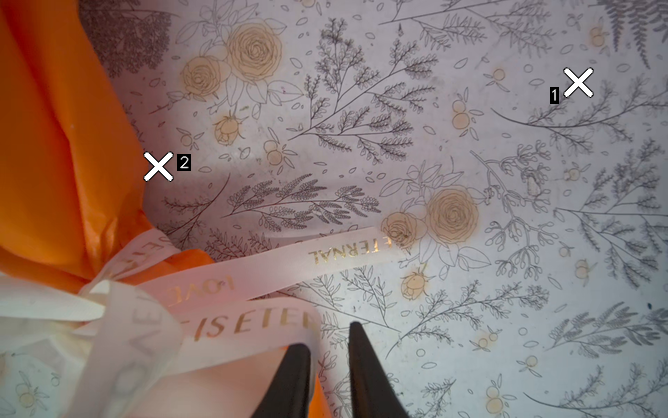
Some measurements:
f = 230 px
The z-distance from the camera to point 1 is 17.4 cm.
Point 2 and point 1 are 31.4 cm apart.
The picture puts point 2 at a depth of 16.9 cm.
